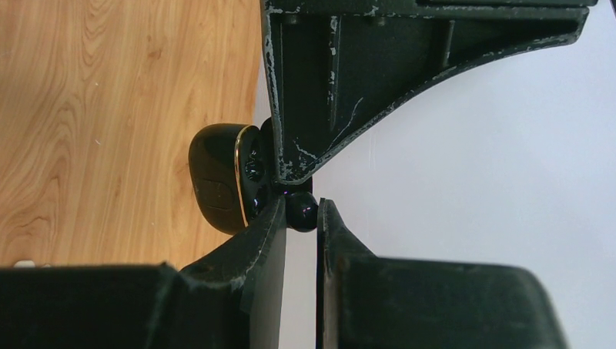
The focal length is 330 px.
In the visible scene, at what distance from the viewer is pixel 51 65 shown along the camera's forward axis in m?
0.324

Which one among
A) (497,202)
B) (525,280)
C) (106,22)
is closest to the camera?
(525,280)

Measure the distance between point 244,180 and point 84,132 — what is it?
30.9 centimetres

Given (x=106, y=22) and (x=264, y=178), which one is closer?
(x=264, y=178)

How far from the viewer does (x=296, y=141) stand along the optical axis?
0.461 feet

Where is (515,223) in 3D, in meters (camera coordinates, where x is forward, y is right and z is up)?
(0.451, 0.286, -0.068)

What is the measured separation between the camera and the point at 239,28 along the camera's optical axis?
60.6cm

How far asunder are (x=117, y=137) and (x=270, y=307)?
372 millimetres

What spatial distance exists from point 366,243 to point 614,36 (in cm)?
44.6

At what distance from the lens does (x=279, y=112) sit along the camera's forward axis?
131 millimetres

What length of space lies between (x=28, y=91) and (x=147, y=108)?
0.432ft

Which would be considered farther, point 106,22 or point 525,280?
point 106,22

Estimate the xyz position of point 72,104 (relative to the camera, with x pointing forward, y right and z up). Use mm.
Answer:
(342, -246, 73)

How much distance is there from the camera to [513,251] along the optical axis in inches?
17.59

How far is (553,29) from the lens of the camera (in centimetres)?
9.9

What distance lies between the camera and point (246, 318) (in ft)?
0.207

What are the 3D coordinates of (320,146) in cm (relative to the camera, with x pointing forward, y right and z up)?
(14.1, 0.5, 1.2)

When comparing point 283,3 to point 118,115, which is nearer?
point 283,3

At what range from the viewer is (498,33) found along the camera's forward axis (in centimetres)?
10.5

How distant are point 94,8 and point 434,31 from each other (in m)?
0.401

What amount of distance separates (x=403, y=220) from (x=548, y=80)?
28.7 cm

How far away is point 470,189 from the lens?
48.0 centimetres

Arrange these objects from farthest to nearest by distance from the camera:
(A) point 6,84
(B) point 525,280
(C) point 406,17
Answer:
(A) point 6,84 > (C) point 406,17 > (B) point 525,280
